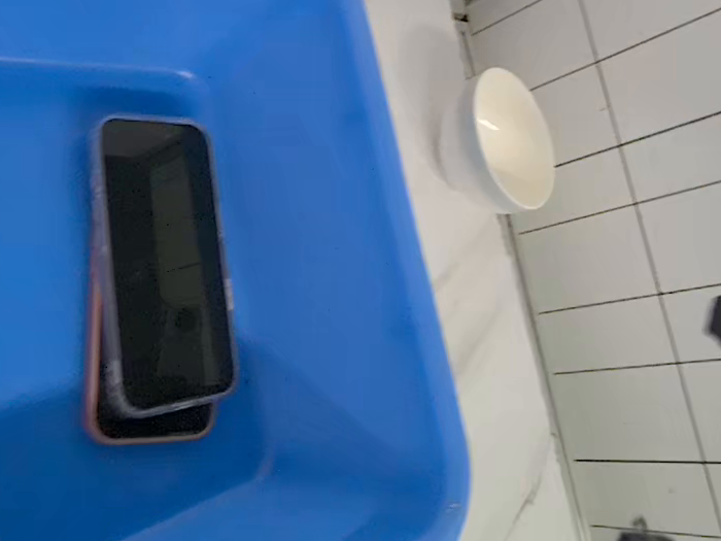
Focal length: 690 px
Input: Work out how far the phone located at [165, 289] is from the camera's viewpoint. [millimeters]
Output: About 371 mm
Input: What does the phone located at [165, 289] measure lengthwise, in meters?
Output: About 0.15 m
